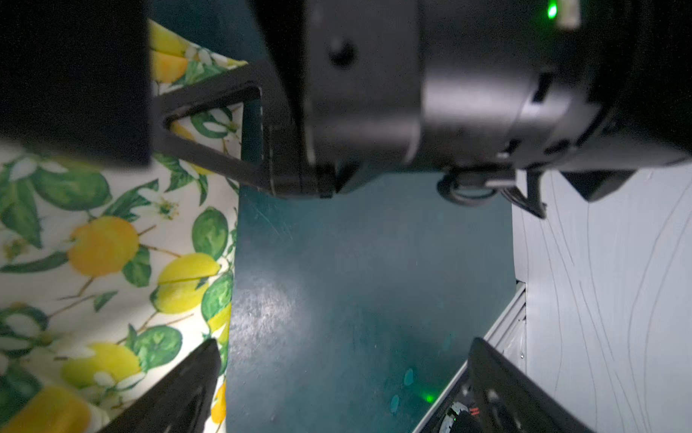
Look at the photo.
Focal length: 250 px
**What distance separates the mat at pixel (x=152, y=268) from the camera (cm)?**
11.8 centimetres

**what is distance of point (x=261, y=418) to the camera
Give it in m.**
0.174 metres

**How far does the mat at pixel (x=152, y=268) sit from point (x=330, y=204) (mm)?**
115 millimetres

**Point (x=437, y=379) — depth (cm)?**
31.9 centimetres

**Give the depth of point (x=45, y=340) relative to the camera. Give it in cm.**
9.8 centimetres

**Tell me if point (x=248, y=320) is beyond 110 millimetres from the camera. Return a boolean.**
true

